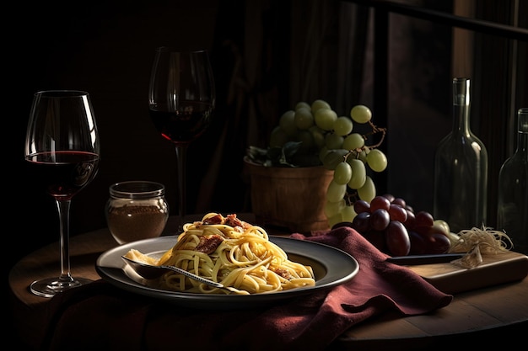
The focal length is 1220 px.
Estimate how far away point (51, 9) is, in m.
2.26
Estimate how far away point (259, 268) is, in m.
1.31
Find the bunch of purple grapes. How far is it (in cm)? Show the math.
Position in the image: (399, 227)
Endpoints: (353, 208), (449, 246)
Size in the image = sqrt((449 - 353)^2 + (246 - 208)^2) = 103 px
Physical size: about 12.6 cm
Depth = focal length * physical size / size in the image = 1220 * 12.6 / 103 = 149.2 cm
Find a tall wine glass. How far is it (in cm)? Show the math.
Position in the image: (62, 164)
Endpoints: (59, 292), (64, 90)
Size in the image = sqrt((64 - 59)^2 + (292 - 90)^2) = 202 px
Physical size: about 22.5 cm
Depth = focal length * physical size / size in the image = 1220 * 22.5 / 202 = 135.9 cm
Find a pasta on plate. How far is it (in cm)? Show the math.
Position in the image: (228, 259)
Endpoints: (132, 249), (310, 268)
Size in the image = sqrt((310 - 132)^2 + (268 - 249)^2) = 179 px
Physical size: about 19.6 cm
Depth = focal length * physical size / size in the image = 1220 * 19.6 / 179 = 133.6 cm
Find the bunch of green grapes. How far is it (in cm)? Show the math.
Position in the image: (336, 151)
Endpoints: (304, 103), (368, 200)
Size in the image = sqrt((368 - 304)^2 + (200 - 103)^2) = 116 px
Physical size: about 16.2 cm
Depth = focal length * physical size / size in the image = 1220 * 16.2 / 116 = 170.4 cm
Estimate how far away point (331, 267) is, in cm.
134.1
